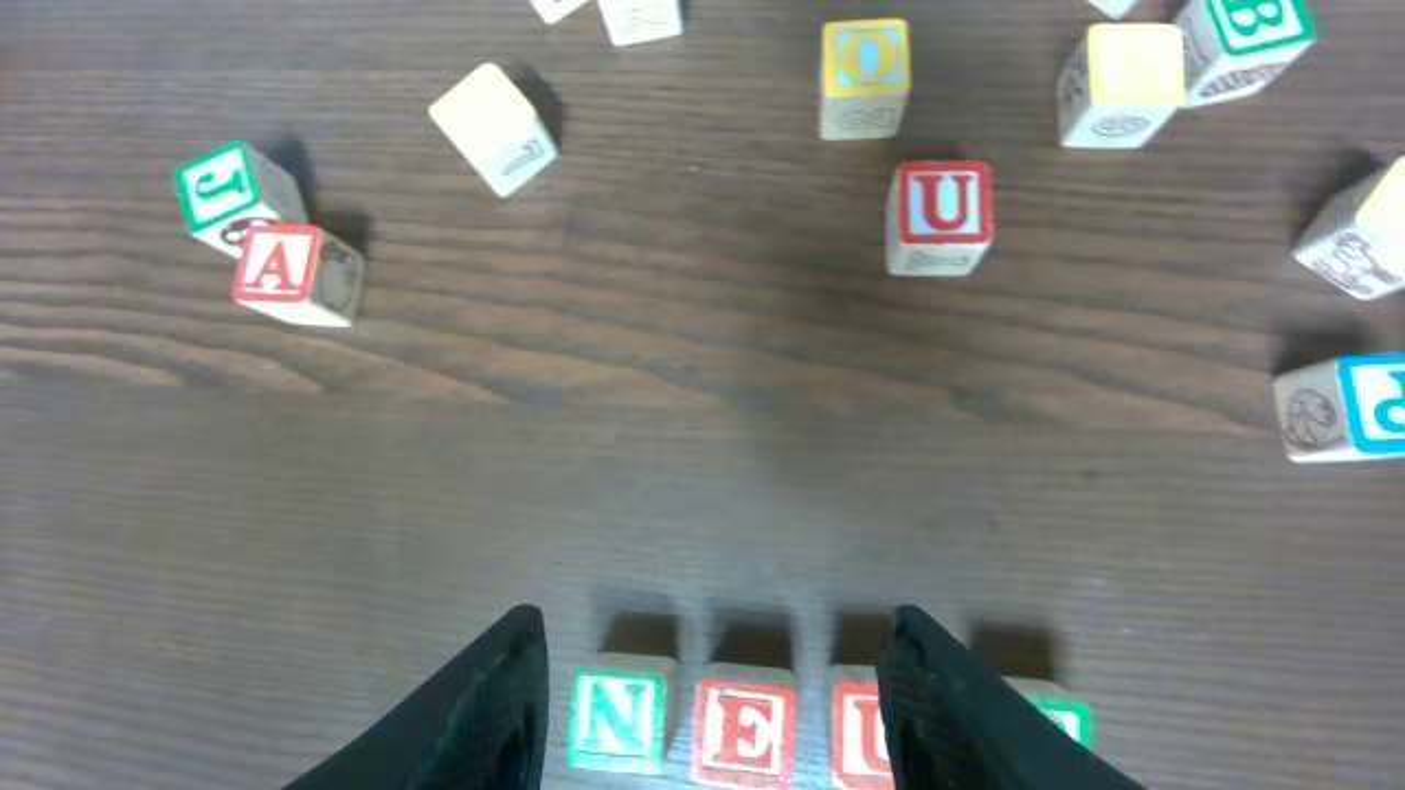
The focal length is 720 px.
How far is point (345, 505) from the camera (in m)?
0.271
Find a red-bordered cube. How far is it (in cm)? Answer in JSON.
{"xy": [299, 273], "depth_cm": 25.6}
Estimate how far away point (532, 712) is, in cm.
8.9
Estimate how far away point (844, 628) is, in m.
0.245
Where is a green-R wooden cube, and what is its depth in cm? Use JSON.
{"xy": [626, 687], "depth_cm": 22.0}
